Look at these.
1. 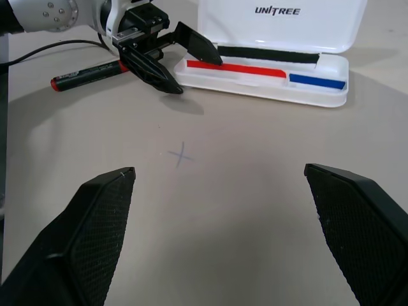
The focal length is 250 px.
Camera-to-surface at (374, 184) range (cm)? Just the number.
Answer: 7.3
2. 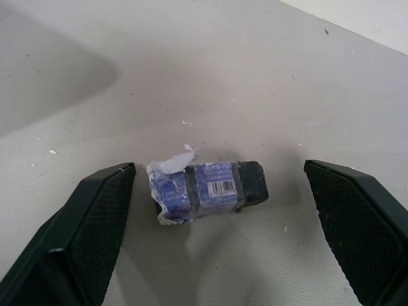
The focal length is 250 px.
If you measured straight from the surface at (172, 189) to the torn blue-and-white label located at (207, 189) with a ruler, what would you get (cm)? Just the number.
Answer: 1.2
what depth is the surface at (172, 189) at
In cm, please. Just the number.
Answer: 8.6
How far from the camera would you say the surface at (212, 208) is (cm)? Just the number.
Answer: 8.8
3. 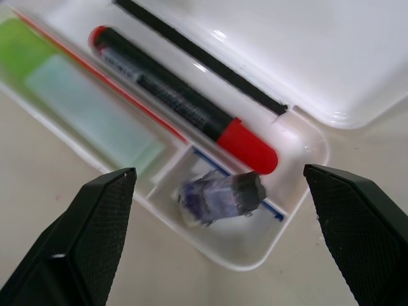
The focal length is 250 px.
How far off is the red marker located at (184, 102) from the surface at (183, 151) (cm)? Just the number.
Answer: 3.1
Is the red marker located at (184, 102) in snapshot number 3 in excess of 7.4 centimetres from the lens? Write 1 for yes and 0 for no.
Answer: 1
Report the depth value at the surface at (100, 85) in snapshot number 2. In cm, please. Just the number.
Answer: 11.5
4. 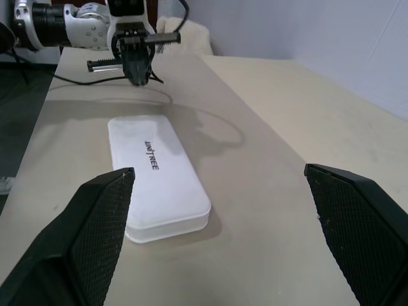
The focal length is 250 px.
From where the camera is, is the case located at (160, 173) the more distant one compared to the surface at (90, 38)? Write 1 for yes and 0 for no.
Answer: 0
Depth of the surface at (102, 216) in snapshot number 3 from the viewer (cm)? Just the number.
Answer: 7.0
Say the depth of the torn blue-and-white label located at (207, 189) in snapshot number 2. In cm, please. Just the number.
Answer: 8.8
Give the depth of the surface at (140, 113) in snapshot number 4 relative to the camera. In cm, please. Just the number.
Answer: 41.3
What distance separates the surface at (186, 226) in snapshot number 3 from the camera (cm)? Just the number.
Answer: 13.2
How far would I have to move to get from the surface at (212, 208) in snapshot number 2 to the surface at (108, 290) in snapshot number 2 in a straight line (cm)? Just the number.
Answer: 4.3
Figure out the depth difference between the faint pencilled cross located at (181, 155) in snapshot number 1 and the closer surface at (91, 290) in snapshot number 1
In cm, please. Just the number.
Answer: 16.4
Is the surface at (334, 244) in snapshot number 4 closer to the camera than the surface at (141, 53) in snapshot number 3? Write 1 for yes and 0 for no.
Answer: 1
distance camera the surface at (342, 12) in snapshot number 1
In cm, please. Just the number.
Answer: 25.4
